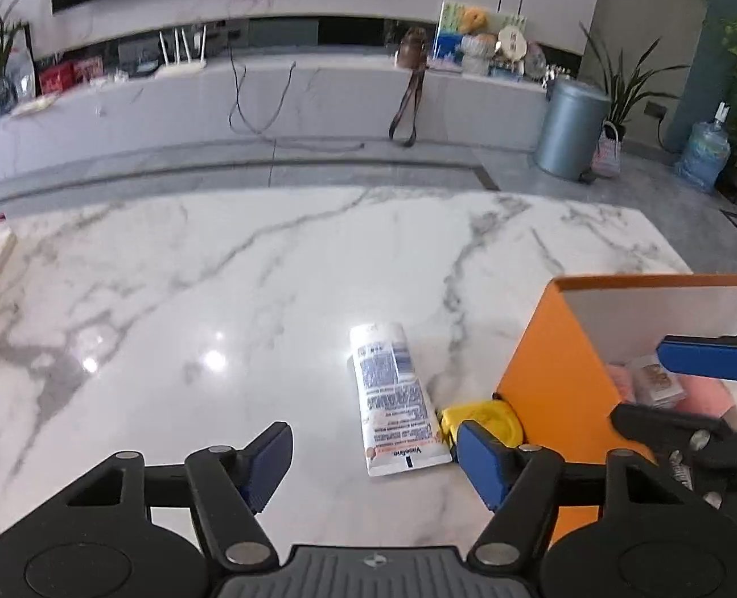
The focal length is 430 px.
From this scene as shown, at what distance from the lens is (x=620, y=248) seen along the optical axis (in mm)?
498

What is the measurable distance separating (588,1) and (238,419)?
2.19 meters

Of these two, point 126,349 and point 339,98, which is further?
point 339,98

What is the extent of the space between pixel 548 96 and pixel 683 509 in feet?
6.06

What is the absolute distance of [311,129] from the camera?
1.57 m

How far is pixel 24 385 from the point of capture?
274 millimetres

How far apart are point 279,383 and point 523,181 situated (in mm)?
1476

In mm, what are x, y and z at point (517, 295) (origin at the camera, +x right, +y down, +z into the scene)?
(147, -5, 404)

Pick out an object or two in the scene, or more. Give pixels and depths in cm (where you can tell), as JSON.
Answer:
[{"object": "vaseline tube", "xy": [392, 402], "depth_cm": 28.3}, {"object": "yellow lid", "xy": [481, 419]}, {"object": "marble table", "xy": [173, 302], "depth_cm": 35.9}, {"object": "orange box", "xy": [560, 370], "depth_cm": 22.8}]

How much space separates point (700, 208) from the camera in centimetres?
170.5

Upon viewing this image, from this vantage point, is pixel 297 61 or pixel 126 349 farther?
pixel 297 61

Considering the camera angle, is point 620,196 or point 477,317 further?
point 620,196

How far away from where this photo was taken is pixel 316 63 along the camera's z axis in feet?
4.74

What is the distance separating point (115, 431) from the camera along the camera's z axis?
26.1 centimetres

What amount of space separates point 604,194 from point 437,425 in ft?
5.54

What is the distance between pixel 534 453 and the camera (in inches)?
3.91

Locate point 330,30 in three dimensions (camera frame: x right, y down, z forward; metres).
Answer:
(-0.161, -1.146, 1.542)

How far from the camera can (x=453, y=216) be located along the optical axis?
1.632ft
